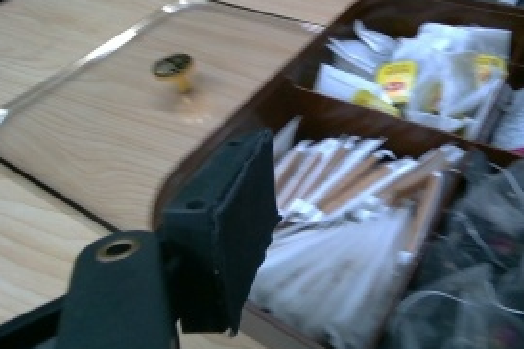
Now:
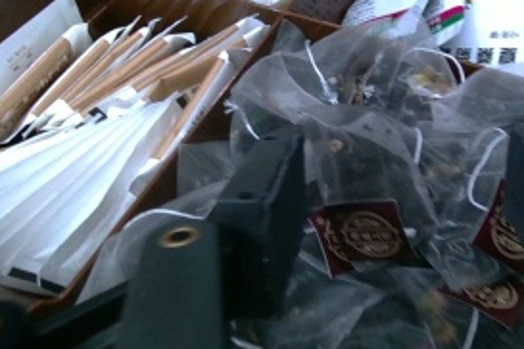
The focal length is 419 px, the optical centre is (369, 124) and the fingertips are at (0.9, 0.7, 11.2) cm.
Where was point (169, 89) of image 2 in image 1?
[399, 197]
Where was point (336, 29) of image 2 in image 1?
[519, 158]
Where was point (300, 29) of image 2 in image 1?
[486, 155]
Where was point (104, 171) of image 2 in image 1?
[371, 259]
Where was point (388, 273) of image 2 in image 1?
out of view
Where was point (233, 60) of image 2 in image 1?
[445, 178]
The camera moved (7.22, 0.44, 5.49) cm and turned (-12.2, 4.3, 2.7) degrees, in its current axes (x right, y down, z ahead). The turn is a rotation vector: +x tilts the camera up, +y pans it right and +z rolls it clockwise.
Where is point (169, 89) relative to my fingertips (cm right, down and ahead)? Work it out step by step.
In image 1: (399, 197)
Lens distortion: small
With the camera's turn undone = (399, 197) rotated by (12.2, -4.3, -2.7) degrees = (368, 106)
Disparity in x = 368 − 169 = 199 px
Pixels from centre = 368 − 369 = -1 px
Depth = (focal length × move right − pixels from centre × move ahead) ÷ disparity = (419 × 7.22 − (-1) × 5.49) ÷ 199 = (3025.18 − (-5.49)) ÷ 199 = 3030.67 ÷ 199 = 15.2 cm
Right of the camera = (x − centre x) × depth ÷ focal length = (169 − 369) × 15.2 ÷ 419 = -7.3 cm
Down from the camera = (y − centre y) × depth ÷ focal length = (89 − 124) × 15.2 ÷ 419 = -1.3 cm
Offset = (right, down, depth) − fingertips = (-7.3, -1.3, 15.2) − (0.9, 0.7, 11.2) = (-8.2, -2.0, 4.0) cm
Would closing now pinch that exact spot? no
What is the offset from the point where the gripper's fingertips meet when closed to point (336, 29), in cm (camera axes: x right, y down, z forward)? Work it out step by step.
In image 1: (519, 158)
Lens distortion: small
With the camera's turn undone = (519, 158) rotated by (12.2, -4.3, -2.7) degrees = (485, 62)
Disparity in x = 485 − 336 = 149 px
Pixels from centre = 485 − 369 = 116 px
Depth = (focal length × move right − pixels from centre × move ahead) ÷ disparity = (419 × 7.22 − 116 × 5.49) ÷ 149 = (3025.18 − 636.84) ÷ 149 = 2388.34 ÷ 149 = 16.0 cm
Right of the camera = (x − centre x) × depth ÷ focal length = (336 − 369) × 16.0 ÷ 419 = -1.3 cm
Down from the camera = (y − centre y) × depth ÷ focal length = (29 − 124) × 16.0 ÷ 419 = -3.6 cm
Offset = (right, down, depth) − fingertips = (-1.3, -3.6, 16.0) − (0.9, 0.7, 11.2) = (-2.2, -4.3, 4.8) cm
Would closing now pinch that exact spot? no
